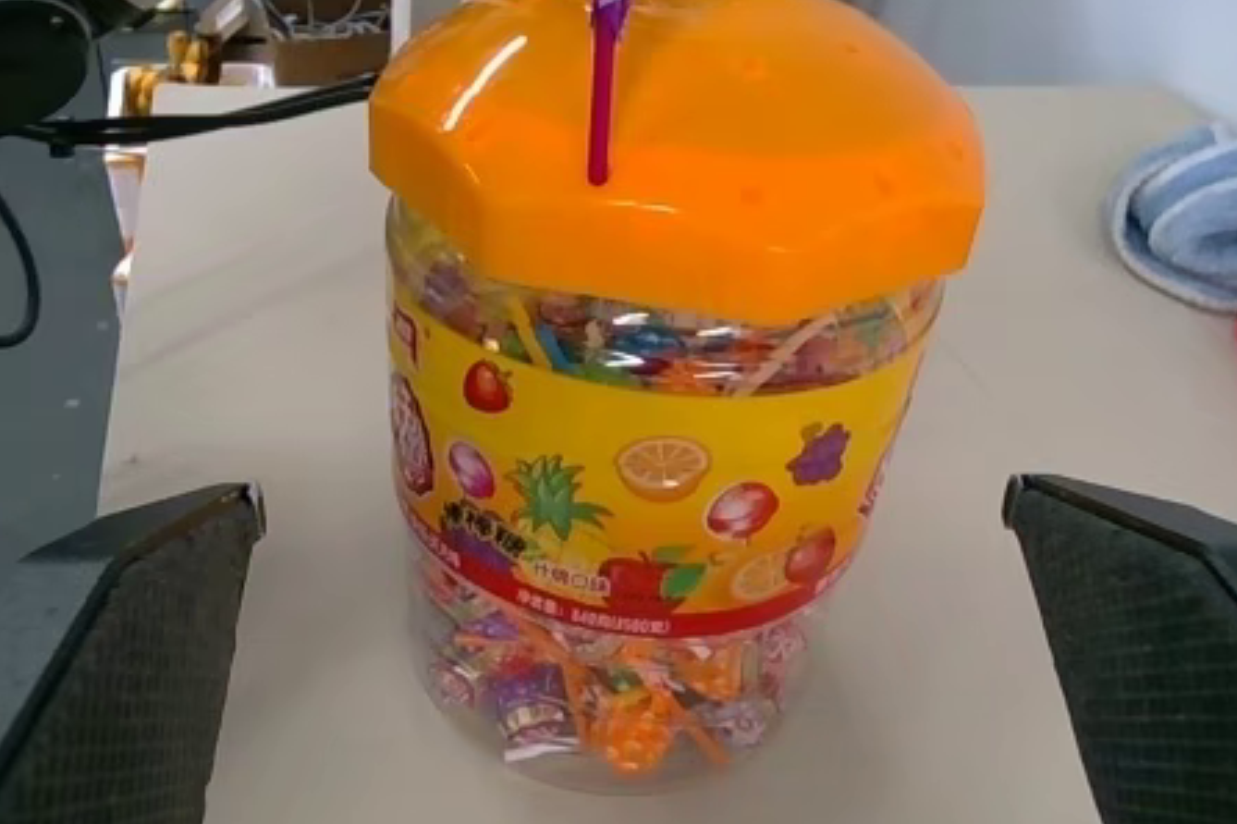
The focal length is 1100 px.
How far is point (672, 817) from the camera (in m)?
0.33
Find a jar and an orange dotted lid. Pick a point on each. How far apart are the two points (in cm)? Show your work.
Jar: pixel (653, 370), depth ≈ 23.0 cm
Orange dotted lid: pixel (794, 181), depth ≈ 21.1 cm
Difference across the image ≈ 4.4 cm
Depth difference = 23.0 - 21.1 = 1.9 cm
Distance = √(difference across the image² + depth difference²) = √(4.4² + 1.9²) = 4.8 cm
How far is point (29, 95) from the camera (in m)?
0.37
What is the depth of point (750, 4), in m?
0.24
